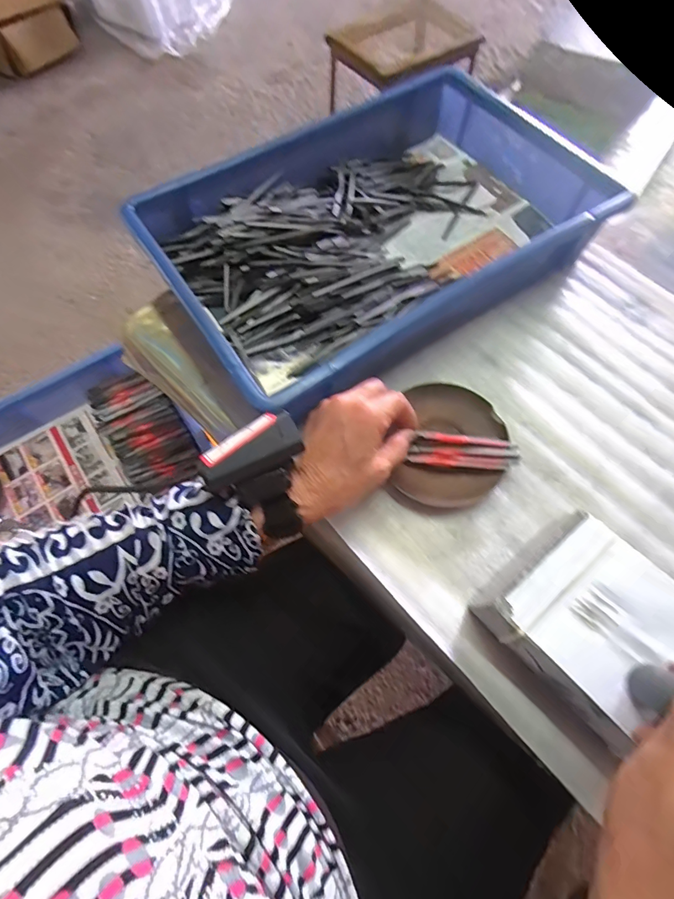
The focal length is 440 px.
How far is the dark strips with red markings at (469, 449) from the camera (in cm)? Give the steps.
Edge pixels: (410, 447), (520, 458)
True span ≈ 9.4 cm
Apparent span = sqrt((520 - 410)^2 + (458 - 447)^2) = 111 px
Depth = focal length * true span / apparent span = 440 * 9.4 / 111 = 37.3 cm
